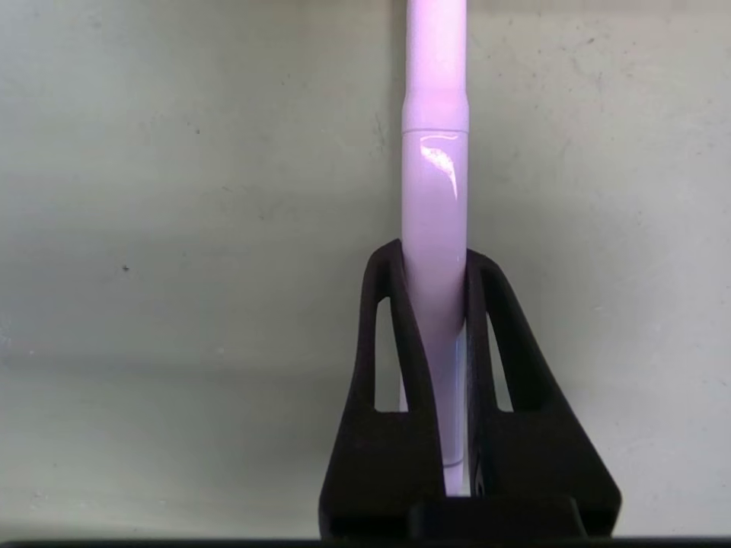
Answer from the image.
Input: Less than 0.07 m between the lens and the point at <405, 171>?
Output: No.
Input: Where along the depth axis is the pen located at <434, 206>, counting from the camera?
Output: 14.1 cm.
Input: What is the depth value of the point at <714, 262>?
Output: 12.2 cm.
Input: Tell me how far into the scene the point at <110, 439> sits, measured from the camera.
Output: 14.6 cm.
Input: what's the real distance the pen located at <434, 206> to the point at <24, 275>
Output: 11.8 cm.
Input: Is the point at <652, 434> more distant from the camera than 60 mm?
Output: Yes.
